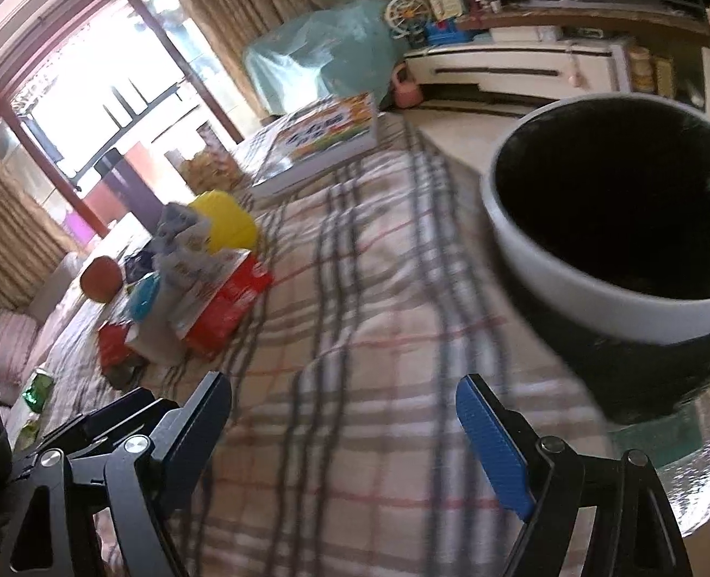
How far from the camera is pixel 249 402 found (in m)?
0.19

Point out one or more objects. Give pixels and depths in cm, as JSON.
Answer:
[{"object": "bin", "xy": [578, 293], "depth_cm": 11.7}, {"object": "carton", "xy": [224, 298], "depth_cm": 23.1}, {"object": "large book", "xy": [318, 141], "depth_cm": 36.5}]

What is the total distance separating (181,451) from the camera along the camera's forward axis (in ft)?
0.23

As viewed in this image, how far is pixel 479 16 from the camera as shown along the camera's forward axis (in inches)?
39.77

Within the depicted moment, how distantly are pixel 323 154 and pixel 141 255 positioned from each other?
25.2 centimetres

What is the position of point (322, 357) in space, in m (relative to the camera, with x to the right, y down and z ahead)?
(-0.018, 0.037, 0.180)

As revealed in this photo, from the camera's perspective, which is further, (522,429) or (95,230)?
(95,230)

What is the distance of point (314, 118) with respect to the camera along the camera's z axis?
17.30 inches

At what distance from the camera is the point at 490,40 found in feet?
3.52

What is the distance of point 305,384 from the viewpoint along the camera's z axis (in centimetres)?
17.2

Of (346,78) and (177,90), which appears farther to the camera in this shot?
(177,90)

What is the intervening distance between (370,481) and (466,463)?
0.04 metres

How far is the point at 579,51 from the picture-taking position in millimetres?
750

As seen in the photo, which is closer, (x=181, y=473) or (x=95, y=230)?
(x=181, y=473)

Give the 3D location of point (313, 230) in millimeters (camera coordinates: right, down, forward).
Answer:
(-32, -46, 262)

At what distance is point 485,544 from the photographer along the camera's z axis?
0.284ft

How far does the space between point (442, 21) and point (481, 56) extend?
0.34 m

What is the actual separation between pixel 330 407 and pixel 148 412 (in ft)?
0.33
